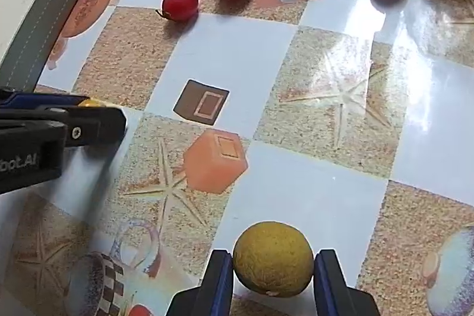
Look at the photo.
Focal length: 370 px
Is the width of the round yellow-brown fruit at (x=272, y=253) above 2 in?
=> no
How far is the round yellow-brown fruit at (x=272, y=253) from where the picture was taken in inches? Digits only.
=> 4.6
